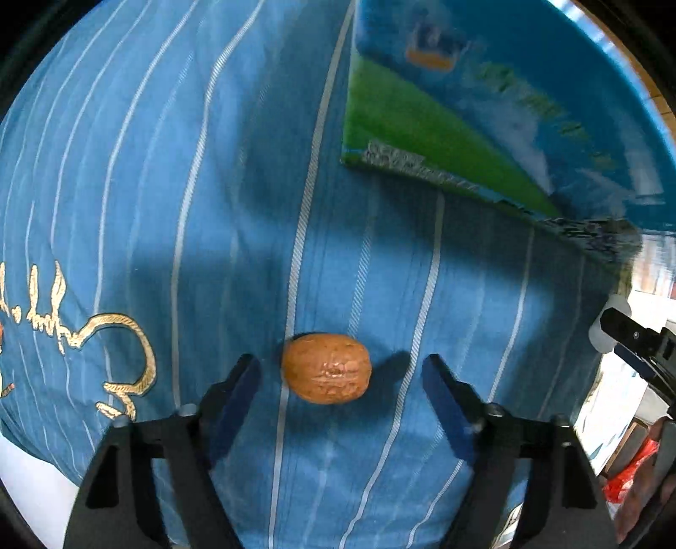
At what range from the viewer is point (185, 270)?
0.105 metres

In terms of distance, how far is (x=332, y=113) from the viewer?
10.0 cm

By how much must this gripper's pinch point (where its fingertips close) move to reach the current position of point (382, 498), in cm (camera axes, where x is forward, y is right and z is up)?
(0.1, 3.0, -11.3)

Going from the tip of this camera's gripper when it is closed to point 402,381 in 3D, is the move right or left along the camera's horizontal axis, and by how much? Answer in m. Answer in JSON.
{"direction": "right", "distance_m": 0.032}

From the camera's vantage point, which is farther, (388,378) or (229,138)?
(388,378)

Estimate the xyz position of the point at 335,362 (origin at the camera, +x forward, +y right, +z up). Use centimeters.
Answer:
(10.3, -0.2, -3.2)

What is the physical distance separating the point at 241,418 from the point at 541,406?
19.5cm

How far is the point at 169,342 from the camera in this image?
0.109 m

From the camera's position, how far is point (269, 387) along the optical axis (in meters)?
0.116

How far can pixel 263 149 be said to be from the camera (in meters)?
0.100

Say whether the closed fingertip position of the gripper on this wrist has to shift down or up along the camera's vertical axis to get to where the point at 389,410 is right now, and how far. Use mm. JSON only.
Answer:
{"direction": "down", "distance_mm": 30}

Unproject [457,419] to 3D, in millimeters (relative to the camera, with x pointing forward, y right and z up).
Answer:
(72, 40, -45)

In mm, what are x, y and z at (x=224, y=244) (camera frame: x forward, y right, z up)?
(104, -50, 17)

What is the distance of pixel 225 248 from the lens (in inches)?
4.12

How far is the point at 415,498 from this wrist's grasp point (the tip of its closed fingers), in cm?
13.2

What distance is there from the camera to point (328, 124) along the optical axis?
0.331 ft

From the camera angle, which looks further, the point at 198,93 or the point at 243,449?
the point at 243,449

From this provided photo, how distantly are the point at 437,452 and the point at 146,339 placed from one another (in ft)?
0.594

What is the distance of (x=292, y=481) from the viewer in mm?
125

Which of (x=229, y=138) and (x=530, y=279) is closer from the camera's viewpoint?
(x=229, y=138)

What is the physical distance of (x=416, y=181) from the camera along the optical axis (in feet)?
0.348

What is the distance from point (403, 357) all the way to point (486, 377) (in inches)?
2.22

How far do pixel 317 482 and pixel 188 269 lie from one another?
0.142 meters

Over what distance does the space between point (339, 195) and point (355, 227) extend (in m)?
0.015

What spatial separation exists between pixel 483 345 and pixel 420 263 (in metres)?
0.058
